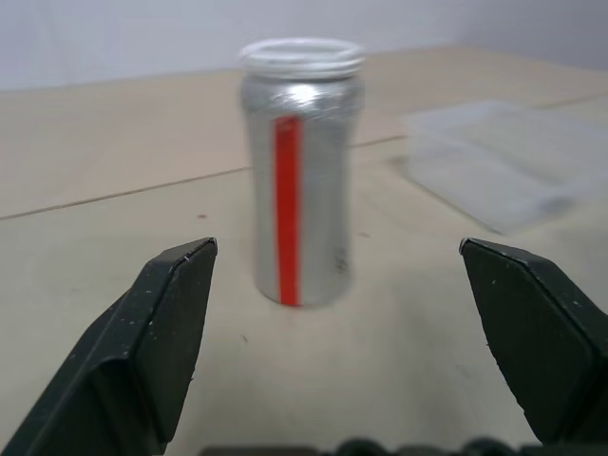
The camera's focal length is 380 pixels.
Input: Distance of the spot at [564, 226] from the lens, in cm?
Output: 23.4 centimetres
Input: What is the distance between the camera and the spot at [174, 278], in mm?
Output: 73 millimetres
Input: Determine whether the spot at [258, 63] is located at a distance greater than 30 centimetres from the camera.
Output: No
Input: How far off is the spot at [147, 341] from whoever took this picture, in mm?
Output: 62 millimetres
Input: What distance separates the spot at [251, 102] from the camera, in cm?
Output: 13.8 centimetres
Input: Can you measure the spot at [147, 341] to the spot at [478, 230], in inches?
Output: 8.5 inches
